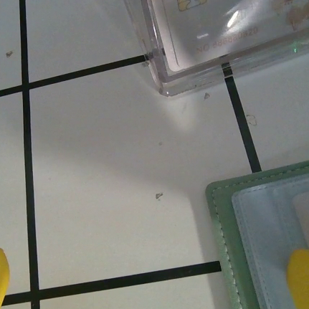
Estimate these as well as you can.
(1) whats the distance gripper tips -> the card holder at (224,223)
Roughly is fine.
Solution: 4 cm.
